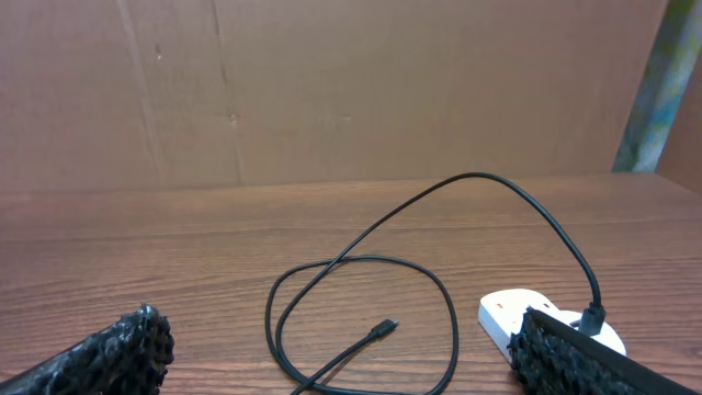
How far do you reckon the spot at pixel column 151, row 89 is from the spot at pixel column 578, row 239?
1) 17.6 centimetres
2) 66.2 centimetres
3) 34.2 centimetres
2
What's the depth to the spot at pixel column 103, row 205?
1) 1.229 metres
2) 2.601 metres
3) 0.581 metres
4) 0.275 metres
3
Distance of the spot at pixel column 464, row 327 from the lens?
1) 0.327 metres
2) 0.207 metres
1
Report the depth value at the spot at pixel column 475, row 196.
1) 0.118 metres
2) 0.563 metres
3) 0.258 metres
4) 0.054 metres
2
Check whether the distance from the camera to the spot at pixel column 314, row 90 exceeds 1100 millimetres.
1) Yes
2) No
2
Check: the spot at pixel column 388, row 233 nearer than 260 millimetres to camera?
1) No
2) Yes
1
